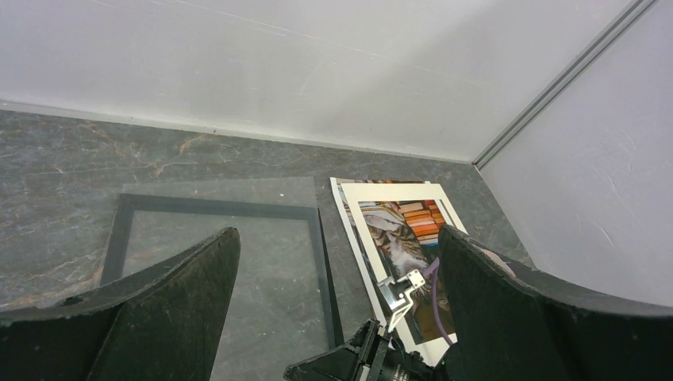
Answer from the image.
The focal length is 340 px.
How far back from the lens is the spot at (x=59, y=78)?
0.569 m, roughly.
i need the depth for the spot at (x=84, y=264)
It's 0.464 m away.
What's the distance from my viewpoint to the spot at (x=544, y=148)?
I'd estimate 0.899 m.
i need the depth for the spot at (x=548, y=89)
Roughly 0.878 m from the viewpoint.
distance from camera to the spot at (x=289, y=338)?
Estimated at 0.514 m.
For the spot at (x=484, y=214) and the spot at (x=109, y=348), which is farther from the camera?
The spot at (x=484, y=214) is deeper.
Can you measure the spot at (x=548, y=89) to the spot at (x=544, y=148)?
Approximately 0.153 m.
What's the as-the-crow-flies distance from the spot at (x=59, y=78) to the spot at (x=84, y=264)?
I get 0.331 m.
